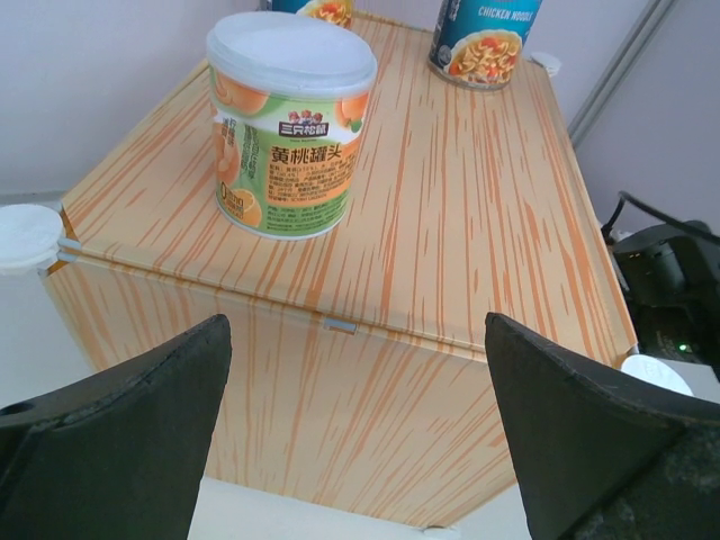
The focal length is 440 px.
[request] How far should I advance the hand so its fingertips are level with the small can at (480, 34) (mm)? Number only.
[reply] 312
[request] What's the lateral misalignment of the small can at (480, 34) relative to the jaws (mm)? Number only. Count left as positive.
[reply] -105
